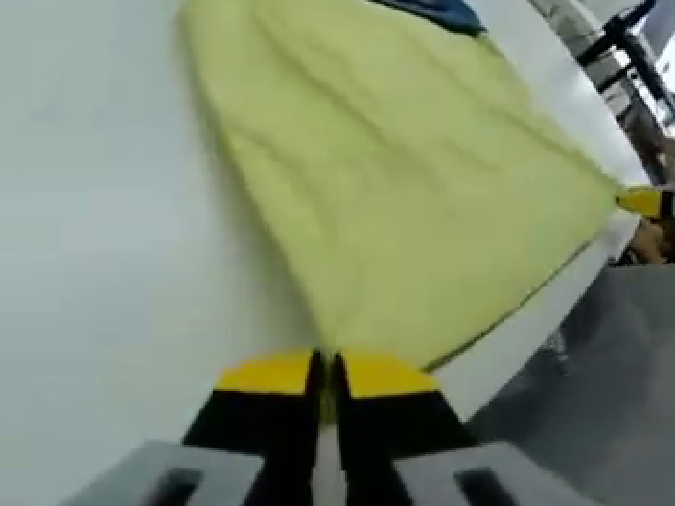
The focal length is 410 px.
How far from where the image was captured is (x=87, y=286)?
12.1 centimetres

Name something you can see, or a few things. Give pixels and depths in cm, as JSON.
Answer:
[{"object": "yellow garment", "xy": [382, 144], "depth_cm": 20.7}]

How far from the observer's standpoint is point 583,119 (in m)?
0.50

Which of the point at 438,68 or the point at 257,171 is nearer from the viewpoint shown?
the point at 257,171

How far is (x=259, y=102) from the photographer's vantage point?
0.584 feet

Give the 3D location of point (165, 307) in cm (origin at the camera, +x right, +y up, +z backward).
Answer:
(-6.0, -2.1, -13.4)

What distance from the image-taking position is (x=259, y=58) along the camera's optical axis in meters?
0.19

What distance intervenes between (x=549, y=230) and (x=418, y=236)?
0.14 meters

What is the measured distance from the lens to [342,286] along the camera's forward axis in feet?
0.53

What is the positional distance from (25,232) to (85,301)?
0.03 metres

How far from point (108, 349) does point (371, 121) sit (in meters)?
0.17

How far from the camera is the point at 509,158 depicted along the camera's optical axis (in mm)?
280

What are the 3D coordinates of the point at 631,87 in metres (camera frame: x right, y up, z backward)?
(1.536, 0.761, -1.539)

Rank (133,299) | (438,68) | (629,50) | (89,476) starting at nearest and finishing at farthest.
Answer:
(89,476)
(133,299)
(438,68)
(629,50)

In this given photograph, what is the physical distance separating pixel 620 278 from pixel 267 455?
38.4cm

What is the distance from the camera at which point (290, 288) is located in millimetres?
162

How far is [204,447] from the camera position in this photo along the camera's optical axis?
7.1cm

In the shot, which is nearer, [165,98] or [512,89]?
[165,98]
